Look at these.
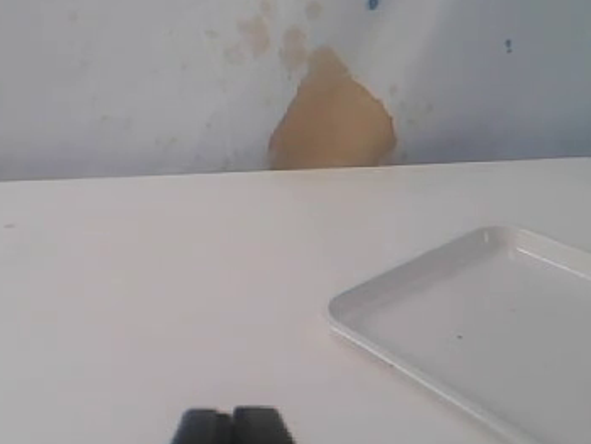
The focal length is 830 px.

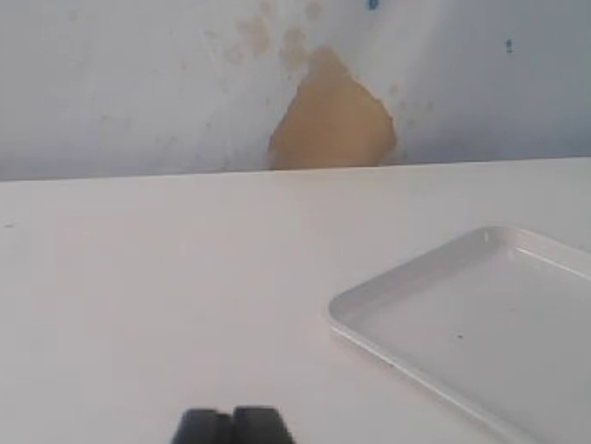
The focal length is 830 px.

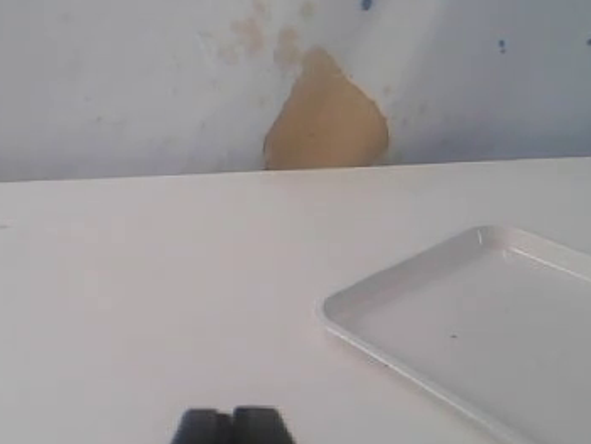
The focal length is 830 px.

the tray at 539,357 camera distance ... 470mm.
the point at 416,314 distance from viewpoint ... 511mm.
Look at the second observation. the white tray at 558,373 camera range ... 456mm.
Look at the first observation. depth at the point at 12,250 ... 599mm.
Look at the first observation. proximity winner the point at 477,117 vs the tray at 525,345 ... The tray at 525,345.
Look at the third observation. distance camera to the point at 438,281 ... 548mm.
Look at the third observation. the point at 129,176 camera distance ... 761mm.
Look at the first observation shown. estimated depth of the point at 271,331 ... 494mm.
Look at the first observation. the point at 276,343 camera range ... 483mm.
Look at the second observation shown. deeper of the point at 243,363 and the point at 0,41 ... The point at 0,41.
